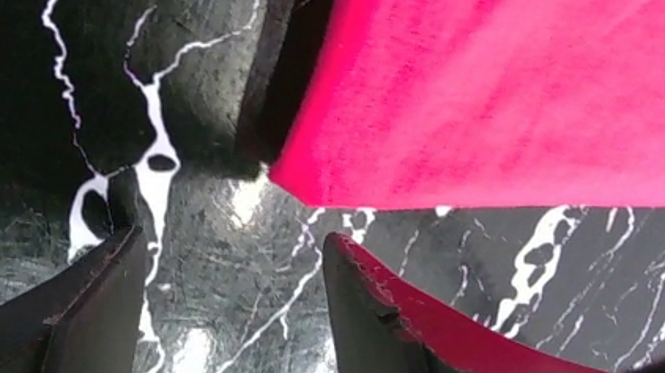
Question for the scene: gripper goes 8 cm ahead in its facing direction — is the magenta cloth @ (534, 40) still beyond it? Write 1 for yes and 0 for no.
0
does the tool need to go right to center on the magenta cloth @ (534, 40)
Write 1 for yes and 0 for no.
1
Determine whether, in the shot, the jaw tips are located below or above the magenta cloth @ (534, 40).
below
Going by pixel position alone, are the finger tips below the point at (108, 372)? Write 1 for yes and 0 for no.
0
